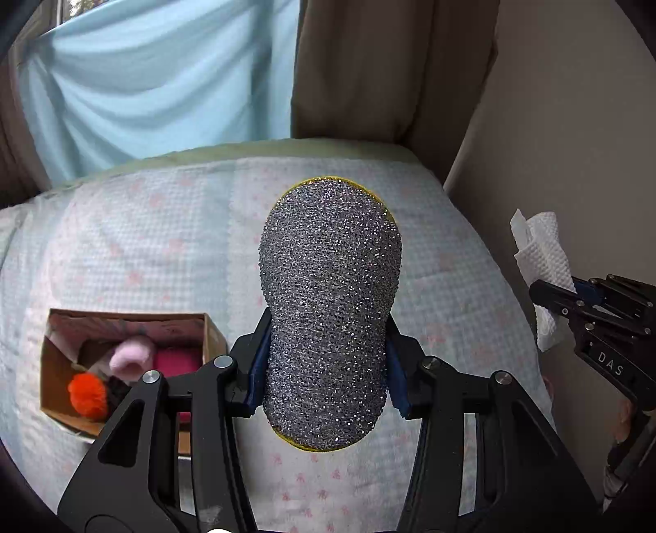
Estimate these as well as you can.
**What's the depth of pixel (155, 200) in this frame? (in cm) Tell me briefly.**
Its depth is about 48.4 cm.

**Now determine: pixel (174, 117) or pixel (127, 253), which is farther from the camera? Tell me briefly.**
It would be pixel (174, 117).

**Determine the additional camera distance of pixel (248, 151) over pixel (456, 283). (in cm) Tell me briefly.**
Depth difference is 19.3 cm.

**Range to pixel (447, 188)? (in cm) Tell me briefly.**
It's about 82.7 cm away.

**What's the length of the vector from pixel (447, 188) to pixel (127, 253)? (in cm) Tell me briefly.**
My estimate is 97.3 cm.

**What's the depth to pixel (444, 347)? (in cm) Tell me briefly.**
35.3 cm, roughly.

